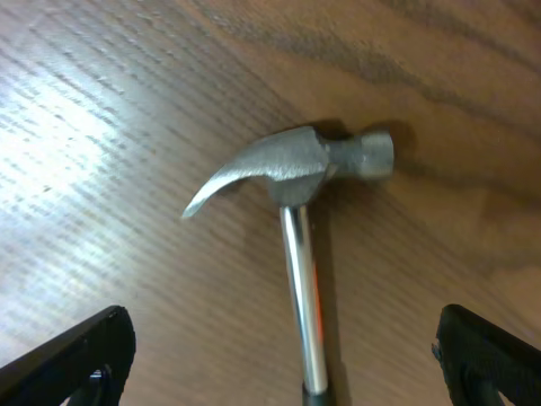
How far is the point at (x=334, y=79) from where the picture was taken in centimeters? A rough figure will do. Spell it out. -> eleven centimetres
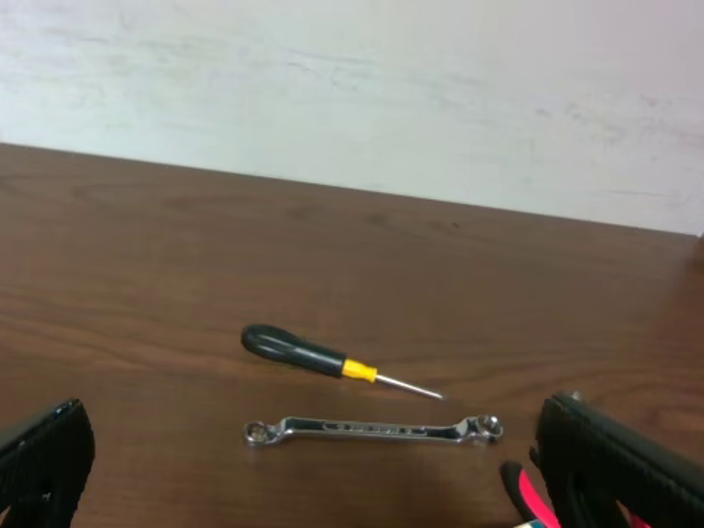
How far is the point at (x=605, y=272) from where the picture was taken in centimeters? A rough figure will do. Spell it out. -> fifty-five centimetres
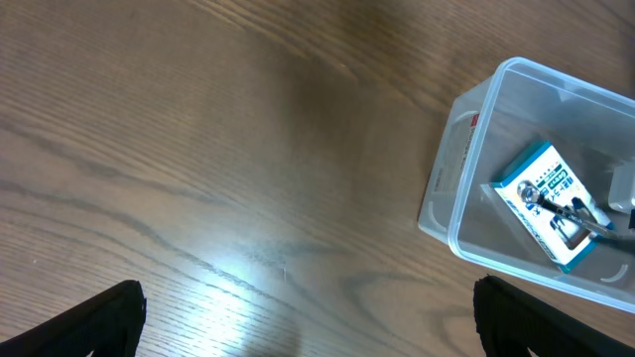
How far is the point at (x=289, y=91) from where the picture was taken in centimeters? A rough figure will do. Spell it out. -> thirty-six centimetres
